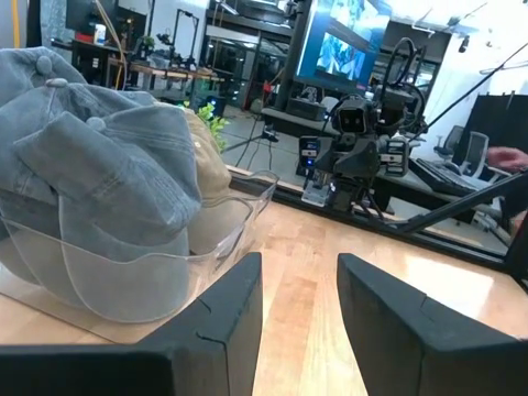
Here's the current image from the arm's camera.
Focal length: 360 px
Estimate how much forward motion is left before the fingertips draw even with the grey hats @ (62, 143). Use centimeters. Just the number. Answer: 14.2
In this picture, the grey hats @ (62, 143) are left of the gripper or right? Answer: left
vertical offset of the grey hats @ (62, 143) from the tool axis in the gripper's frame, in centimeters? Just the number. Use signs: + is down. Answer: -1.1
